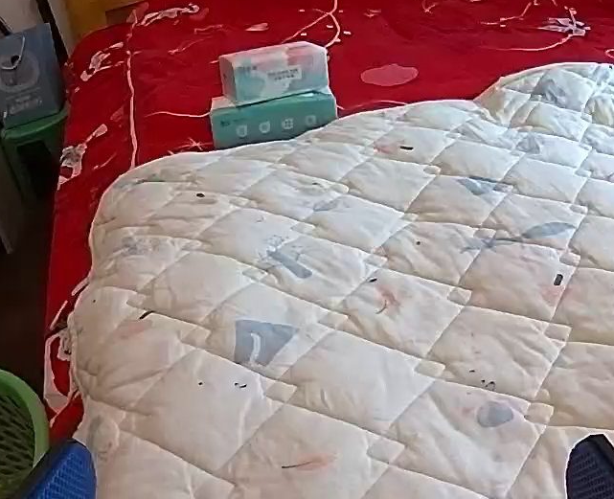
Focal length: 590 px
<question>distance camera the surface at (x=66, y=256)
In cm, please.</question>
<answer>approximately 69.7 centimetres</answer>
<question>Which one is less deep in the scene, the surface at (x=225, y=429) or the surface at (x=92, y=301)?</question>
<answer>the surface at (x=225, y=429)</answer>
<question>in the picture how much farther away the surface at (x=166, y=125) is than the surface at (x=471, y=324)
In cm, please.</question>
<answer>approximately 39.7 centimetres</answer>
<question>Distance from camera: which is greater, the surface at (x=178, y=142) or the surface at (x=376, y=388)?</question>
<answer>the surface at (x=178, y=142)</answer>
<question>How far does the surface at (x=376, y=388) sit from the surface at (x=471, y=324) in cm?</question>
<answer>approximately 9.2 centimetres</answer>
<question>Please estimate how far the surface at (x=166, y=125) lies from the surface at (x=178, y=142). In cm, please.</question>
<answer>approximately 6.1 centimetres</answer>
